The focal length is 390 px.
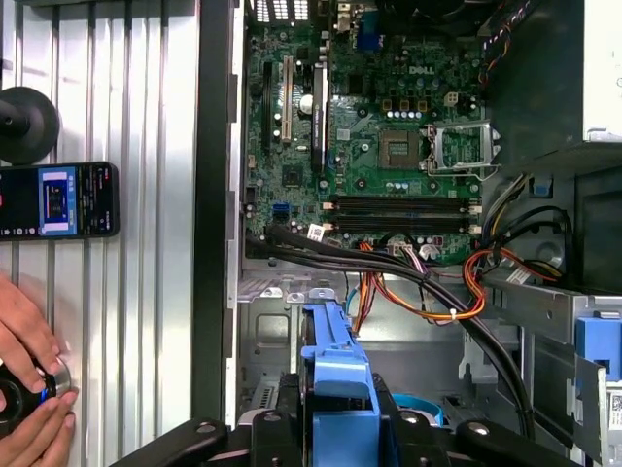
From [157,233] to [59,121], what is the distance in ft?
0.54

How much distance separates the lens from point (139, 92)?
41.7 cm

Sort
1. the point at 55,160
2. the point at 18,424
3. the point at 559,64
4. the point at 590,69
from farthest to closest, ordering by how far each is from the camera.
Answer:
the point at 55,160 > the point at 18,424 > the point at 559,64 > the point at 590,69

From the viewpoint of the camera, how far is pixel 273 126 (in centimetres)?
39.6

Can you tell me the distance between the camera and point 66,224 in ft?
1.32

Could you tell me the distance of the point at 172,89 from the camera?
1.367 ft

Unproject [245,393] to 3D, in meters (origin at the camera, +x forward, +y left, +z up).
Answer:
(0.398, 0.068, -0.162)

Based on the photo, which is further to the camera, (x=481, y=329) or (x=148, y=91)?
(x=148, y=91)

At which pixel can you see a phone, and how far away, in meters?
(59,200), 0.403 meters

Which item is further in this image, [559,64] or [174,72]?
[174,72]

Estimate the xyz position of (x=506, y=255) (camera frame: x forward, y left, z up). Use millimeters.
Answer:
(356, -183, -16)

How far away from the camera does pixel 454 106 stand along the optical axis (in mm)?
399

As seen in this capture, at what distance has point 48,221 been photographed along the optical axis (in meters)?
0.40

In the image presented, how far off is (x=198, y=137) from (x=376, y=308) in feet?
0.87

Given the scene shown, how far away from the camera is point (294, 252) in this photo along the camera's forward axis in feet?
1.09

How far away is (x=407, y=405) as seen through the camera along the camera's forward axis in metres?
0.30

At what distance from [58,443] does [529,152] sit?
532mm

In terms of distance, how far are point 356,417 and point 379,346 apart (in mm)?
313
